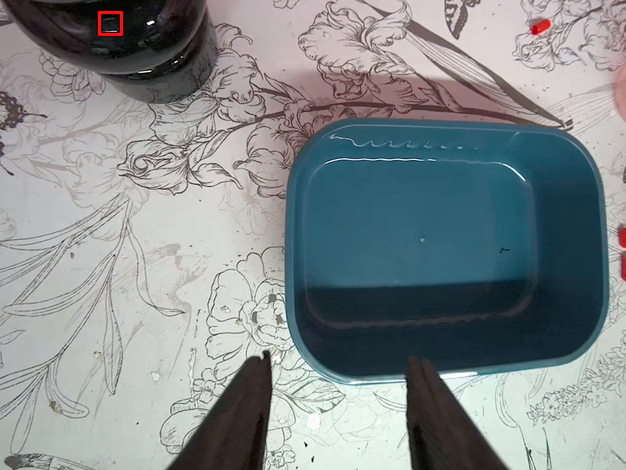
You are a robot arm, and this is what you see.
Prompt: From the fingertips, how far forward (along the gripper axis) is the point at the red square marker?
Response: 0.127 m

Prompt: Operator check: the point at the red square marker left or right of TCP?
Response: left

